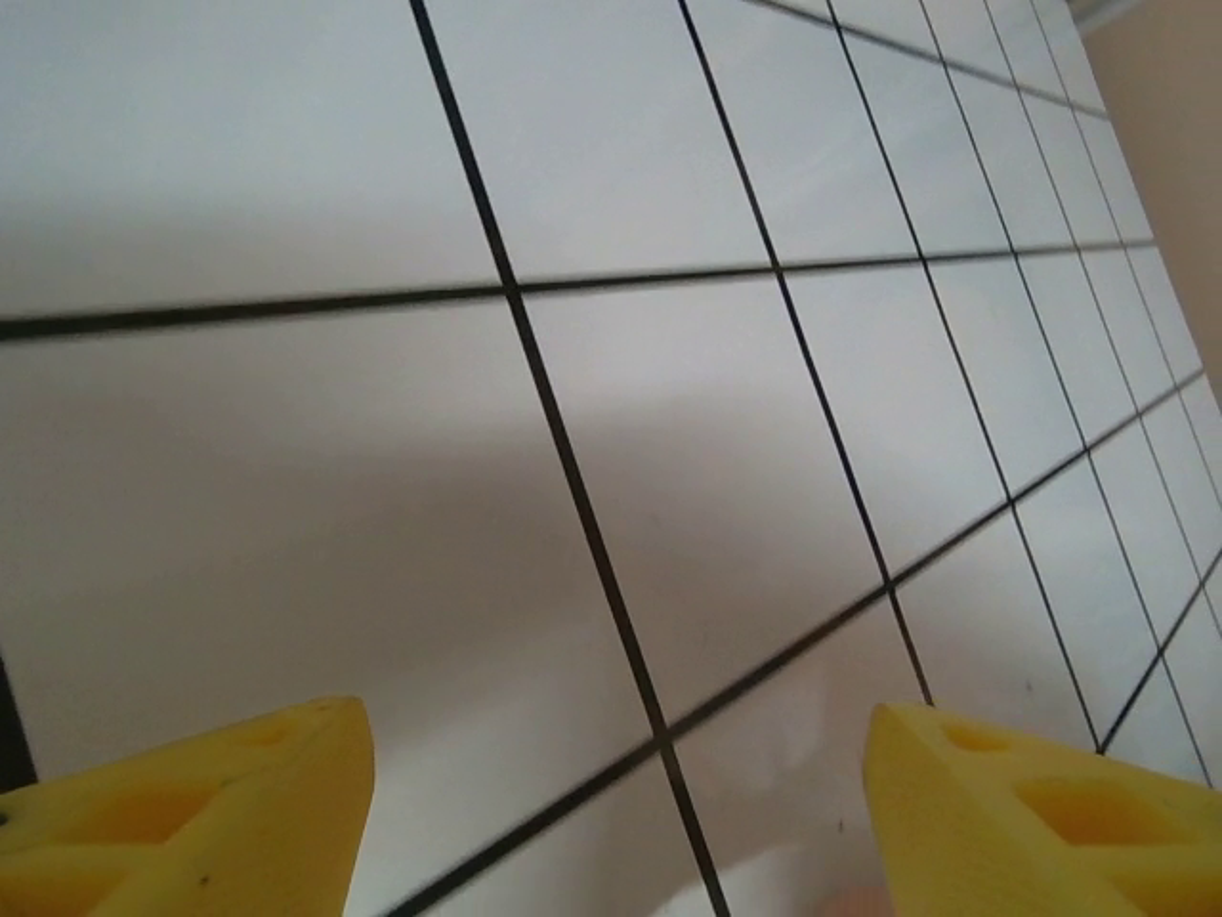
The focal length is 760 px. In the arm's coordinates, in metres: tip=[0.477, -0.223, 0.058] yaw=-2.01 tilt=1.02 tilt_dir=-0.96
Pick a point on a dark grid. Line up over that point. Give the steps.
Dark grid: at (485, 858)
Where the gripper would land: (442, 741)
Error right in the image ~ 0.010 m
Error up in the image ~ -0.019 m
Image right, in the arm's axes = (cos(yaw), sin(yaw)) = (cos(-2.01), sin(-2.01)) = (-0.425, -0.905)
Image up, in the arm's axes = (-sin(yaw), cos(yaw)) = (0.905, -0.425)
Move = error right * image right + error up * image up = 0.010 * (-0.425, -0.905) + (-0.019) * (0.905, -0.425) = (-0.021, -0.001) m
Target = tip + move = (0.477, -0.223) + (-0.021, -0.001) = (0.456, -0.224) m
Length of the move = sqrt((-0.021)**2 + (-0.001)**2) = 0.021 m
Lined up to begin with (within 0.02 m)? 0.021 >= 0.02, so no
